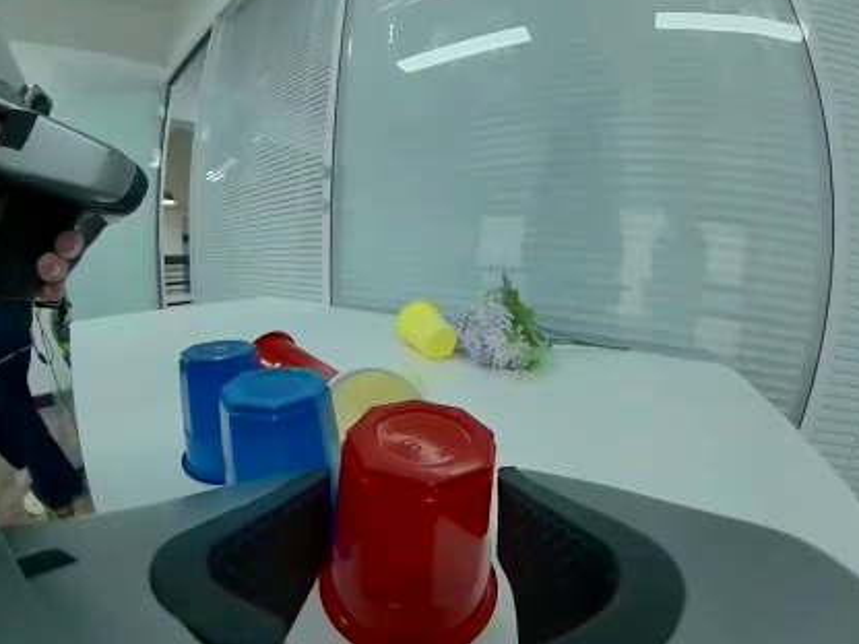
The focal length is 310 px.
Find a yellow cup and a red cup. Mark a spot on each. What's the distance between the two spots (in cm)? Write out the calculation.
Yellow cup: at (424, 327), depth ≈ 41.3 cm
Red cup: at (409, 591), depth ≈ 6.8 cm
Difference across the image ≈ 6.0 cm
Depth difference = 41.3 - 6.8 = 34.5 cm
Straight-line distance = √(difference across the image² + depth difference²) = √(6.0² + 34.5²) = 35.0 cm
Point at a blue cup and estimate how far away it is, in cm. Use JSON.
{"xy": [207, 366], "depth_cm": 15.2}
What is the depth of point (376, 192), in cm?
73.7
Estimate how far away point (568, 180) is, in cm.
50.5
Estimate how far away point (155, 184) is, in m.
1.777
